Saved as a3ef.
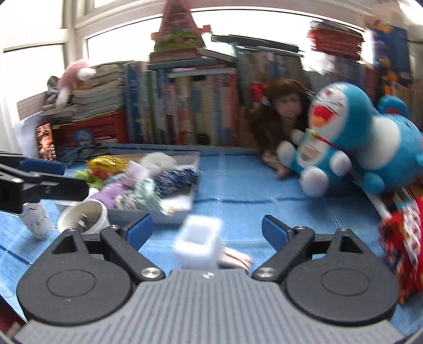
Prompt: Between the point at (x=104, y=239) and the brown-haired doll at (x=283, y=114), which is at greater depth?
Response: The brown-haired doll at (x=283, y=114).

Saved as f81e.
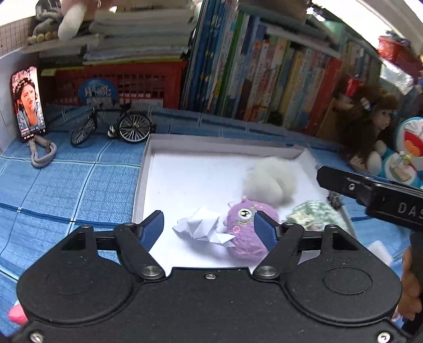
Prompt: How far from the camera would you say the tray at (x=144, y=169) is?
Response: 27.1 cm.

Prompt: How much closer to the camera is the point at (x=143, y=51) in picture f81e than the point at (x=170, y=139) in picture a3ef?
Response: 35.2 cm.

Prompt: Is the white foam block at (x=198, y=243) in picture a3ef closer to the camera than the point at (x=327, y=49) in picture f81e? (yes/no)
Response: Yes.

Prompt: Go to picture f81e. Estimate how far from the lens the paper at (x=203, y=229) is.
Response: 20.8 cm.

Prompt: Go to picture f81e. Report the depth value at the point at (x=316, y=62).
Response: 38.3 cm.

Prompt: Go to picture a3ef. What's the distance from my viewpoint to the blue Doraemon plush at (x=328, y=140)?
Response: 33.3 cm.

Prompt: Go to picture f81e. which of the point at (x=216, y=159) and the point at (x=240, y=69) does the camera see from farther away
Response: The point at (x=240, y=69).

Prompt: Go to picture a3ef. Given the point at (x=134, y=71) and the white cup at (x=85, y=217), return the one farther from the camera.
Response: The point at (x=134, y=71).

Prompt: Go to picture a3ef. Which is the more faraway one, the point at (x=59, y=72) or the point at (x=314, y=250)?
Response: The point at (x=59, y=72).

